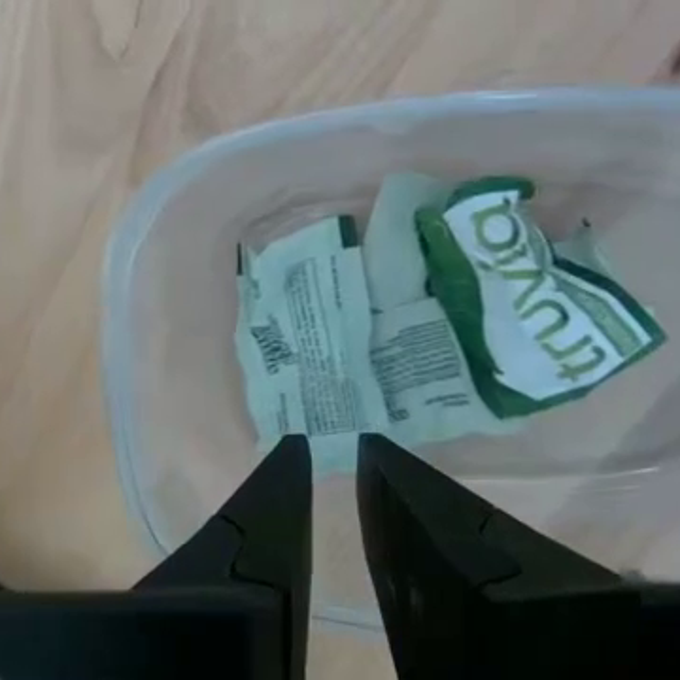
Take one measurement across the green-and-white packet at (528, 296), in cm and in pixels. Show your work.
Physical size ~ 4.9 cm
Edge pixels: (459, 187), (589, 390)
Size in the image = sqrt((589 - 459)**2 + (390 - 187)**2) = 241 px
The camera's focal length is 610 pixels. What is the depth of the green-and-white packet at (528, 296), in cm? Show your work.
Depth = focal length * physical size / size in the image = 610 * 4.9 / 241 = 12.4 cm
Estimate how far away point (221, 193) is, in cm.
14.5
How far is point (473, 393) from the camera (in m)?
0.13
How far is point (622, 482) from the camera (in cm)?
15.5
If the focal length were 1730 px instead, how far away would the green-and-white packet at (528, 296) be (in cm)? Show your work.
Depth = focal length * physical size / size in the image = 1730 * 4.9 / 241 = 35.2 cm
